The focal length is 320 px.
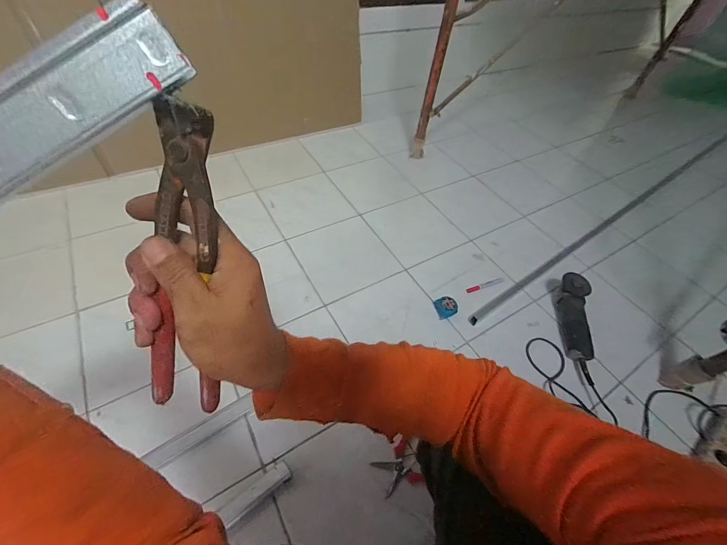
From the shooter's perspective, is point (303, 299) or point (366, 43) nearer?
point (303, 299)

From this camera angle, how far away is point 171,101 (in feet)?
0.56

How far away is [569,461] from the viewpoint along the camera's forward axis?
0.700ft

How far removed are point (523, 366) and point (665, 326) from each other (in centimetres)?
45.6

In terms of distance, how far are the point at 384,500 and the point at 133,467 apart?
1.835ft

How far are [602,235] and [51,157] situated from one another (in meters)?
1.58

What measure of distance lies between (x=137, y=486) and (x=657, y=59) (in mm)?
2850

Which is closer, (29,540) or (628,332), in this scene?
(29,540)

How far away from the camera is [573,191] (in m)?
1.35

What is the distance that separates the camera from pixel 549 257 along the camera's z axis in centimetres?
112.6

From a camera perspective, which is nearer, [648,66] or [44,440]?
[44,440]

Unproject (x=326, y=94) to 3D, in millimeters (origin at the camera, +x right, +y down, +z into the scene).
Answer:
(-180, -855, 1509)

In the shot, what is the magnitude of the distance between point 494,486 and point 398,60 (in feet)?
6.73

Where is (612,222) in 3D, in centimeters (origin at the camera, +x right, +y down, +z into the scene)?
(97.4, -19.6, 123.2)

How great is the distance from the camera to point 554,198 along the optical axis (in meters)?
1.40

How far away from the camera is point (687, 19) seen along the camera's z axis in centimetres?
179.1

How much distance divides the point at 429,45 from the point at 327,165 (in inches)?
33.96

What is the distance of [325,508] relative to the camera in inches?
25.49

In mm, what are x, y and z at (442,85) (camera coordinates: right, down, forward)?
(457, -1079, 1814)

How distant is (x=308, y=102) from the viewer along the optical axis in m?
1.53

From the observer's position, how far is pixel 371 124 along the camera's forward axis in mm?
1459

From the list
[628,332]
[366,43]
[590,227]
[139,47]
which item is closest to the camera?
[139,47]

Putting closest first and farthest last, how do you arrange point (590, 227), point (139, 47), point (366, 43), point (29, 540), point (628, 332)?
point (139, 47) → point (29, 540) → point (628, 332) → point (590, 227) → point (366, 43)
